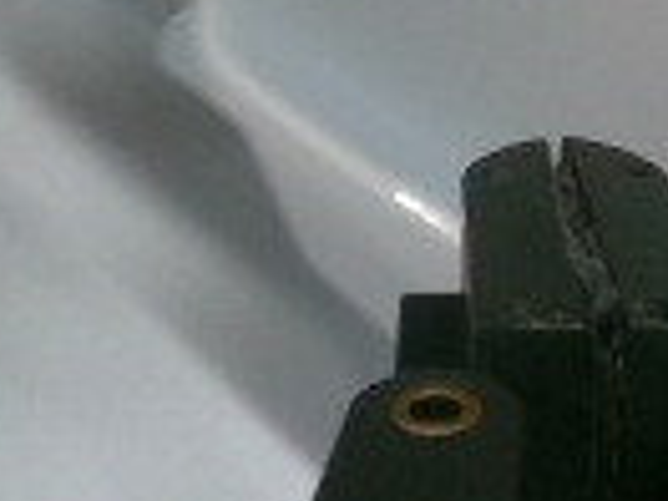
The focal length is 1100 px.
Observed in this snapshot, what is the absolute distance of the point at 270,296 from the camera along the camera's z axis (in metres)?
0.248

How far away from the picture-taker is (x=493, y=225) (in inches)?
3.56

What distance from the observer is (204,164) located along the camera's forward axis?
10.91 inches

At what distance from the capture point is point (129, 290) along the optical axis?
258 mm

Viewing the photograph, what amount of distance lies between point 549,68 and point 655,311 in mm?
96

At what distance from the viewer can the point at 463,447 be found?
68 mm

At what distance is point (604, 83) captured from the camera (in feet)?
0.535

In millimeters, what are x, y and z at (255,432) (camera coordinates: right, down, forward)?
(-15, 36, 228)

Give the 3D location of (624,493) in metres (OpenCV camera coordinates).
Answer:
(0.020, 0.017, 0.076)

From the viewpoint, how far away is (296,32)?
0.180 meters

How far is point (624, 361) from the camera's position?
7.5cm

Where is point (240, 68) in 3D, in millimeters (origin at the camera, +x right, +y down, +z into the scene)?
(-15, -30, 179)

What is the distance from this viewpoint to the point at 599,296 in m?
0.081
